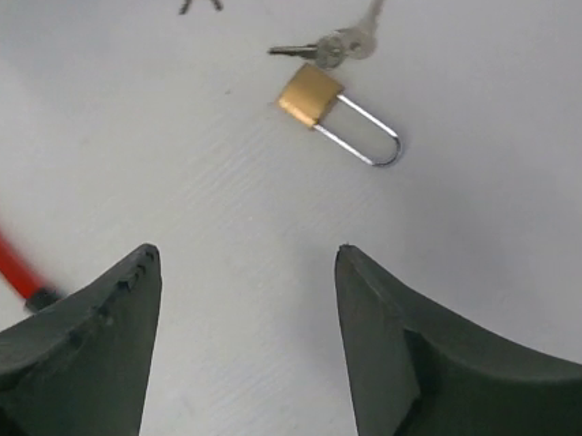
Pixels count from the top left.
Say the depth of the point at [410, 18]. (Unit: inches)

Roughly 11.7 in.

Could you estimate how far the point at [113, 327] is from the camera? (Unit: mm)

Roughly 95 mm.

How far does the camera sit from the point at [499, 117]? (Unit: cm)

Roughly 28.4 cm.

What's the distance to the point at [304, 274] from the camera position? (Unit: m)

Roughly 0.295 m.

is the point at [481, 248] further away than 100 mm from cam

Yes.

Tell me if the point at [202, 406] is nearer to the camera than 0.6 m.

Yes.

